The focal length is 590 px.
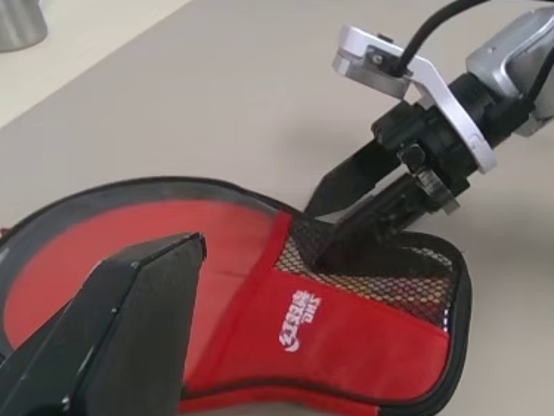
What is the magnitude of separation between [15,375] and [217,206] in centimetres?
32.7

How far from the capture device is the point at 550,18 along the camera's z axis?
302 millimetres

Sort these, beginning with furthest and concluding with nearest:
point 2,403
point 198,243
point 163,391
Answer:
point 198,243
point 163,391
point 2,403

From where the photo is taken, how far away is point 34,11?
2.256 feet

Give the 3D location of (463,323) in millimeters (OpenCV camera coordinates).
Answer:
(95, 59, 288)

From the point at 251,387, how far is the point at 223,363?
0.070 ft

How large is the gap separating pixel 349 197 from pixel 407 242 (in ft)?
0.145

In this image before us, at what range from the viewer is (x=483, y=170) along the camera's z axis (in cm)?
30.0

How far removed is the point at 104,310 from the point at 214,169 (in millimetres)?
367

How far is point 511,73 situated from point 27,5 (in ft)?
1.842

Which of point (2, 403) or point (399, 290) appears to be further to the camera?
point (399, 290)

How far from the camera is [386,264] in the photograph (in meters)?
0.323

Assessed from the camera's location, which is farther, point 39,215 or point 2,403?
point 39,215

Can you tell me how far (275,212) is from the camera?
380 mm

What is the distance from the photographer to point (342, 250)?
332 mm

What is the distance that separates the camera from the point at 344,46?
0.305 metres

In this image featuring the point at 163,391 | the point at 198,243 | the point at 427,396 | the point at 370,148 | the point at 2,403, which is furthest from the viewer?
the point at 370,148

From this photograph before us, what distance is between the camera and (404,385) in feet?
0.866

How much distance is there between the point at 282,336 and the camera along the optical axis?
0.967 feet

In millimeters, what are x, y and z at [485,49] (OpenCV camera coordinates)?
(118, -90, 319)

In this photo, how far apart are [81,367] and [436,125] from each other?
0.266 m

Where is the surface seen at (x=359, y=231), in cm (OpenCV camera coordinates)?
(4.8, 1.4, 33.1)

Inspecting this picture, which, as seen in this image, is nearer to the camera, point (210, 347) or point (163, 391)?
point (163, 391)
